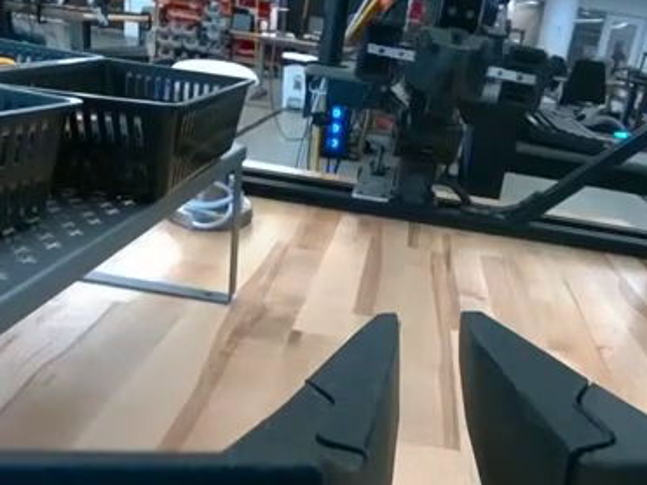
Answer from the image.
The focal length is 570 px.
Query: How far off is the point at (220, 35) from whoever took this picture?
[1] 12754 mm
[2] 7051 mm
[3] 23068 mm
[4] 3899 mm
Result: [4] 3899 mm
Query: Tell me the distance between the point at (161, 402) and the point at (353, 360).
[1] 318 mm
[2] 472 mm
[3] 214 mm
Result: [1] 318 mm
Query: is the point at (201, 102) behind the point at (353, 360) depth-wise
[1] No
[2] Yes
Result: [2] Yes
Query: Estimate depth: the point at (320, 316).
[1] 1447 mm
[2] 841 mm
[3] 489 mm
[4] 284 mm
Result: [3] 489 mm
